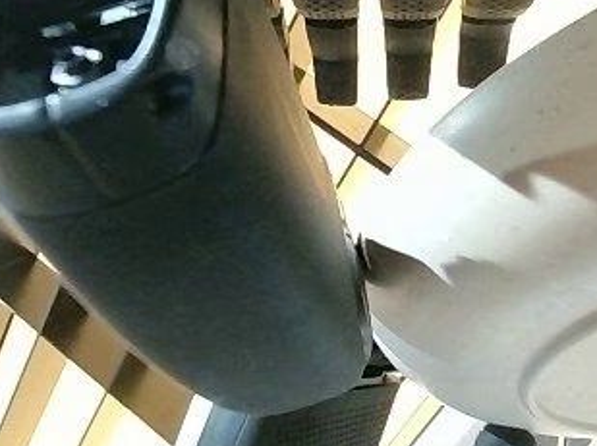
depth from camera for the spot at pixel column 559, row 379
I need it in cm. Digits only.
13.5
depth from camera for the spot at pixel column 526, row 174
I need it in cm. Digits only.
10.0
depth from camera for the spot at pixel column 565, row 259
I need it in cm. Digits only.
10.2
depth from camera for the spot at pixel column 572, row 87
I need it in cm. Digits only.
9.6
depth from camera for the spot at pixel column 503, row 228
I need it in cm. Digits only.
10.5
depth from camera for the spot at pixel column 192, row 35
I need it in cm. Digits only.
4.7
